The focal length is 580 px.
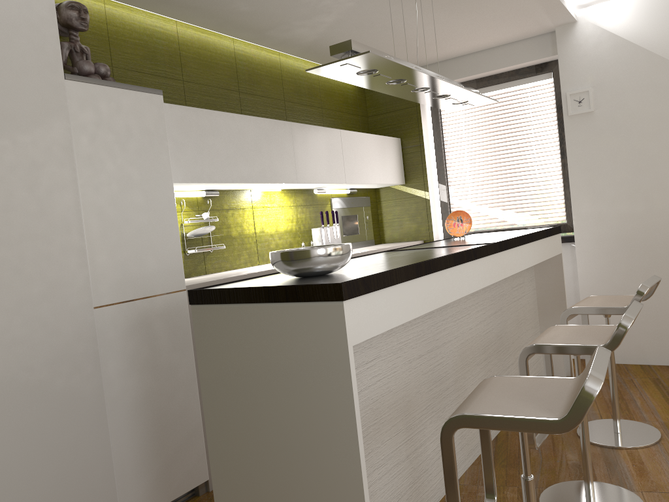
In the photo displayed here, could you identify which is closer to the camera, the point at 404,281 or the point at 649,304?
the point at 404,281

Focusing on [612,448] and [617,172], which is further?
[617,172]

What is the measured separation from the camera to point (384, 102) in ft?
18.1

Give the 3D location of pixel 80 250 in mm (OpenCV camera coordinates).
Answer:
(-1095, -1, 2493)

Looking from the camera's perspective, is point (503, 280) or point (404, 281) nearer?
point (404, 281)

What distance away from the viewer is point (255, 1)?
3.40 meters

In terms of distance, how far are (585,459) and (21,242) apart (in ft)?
8.14

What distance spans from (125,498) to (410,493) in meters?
1.27

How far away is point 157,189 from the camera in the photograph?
9.40ft

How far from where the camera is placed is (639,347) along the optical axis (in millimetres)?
4430

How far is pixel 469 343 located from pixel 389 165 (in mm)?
2486

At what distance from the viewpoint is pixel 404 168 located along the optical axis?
548cm

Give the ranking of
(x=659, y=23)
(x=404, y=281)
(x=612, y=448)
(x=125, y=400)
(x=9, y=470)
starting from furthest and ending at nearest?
(x=659, y=23) > (x=612, y=448) > (x=125, y=400) > (x=9, y=470) > (x=404, y=281)

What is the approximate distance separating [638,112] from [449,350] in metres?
2.66

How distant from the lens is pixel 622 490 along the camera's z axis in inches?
100

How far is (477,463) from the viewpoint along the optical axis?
118 inches

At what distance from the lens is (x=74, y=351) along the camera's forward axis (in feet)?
8.00

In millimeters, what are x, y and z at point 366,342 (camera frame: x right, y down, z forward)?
(121, 350, 2211)

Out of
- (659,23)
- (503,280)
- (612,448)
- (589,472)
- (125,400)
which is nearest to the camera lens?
(589,472)

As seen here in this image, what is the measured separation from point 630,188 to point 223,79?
310cm

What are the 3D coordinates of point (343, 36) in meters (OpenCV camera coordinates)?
(0.07, -1.56, 4.21)

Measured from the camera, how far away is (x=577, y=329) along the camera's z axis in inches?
99.5

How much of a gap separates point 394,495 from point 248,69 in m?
3.10
